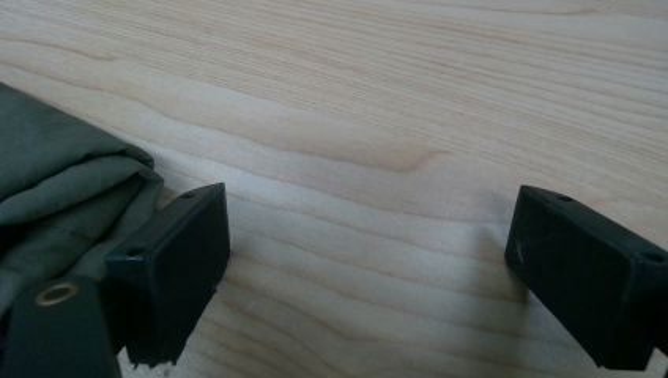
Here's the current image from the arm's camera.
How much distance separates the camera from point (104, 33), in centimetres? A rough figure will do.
Roughly 15 centimetres.
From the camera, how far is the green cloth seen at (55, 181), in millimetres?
Roughly 81 millimetres.
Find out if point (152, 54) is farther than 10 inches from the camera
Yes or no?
No.
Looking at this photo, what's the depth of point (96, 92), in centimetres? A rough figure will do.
Roughly 13 centimetres.
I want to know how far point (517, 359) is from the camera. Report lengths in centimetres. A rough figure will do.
Roughly 9 centimetres.
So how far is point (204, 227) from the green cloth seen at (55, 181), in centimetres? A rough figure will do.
Roughly 4 centimetres.
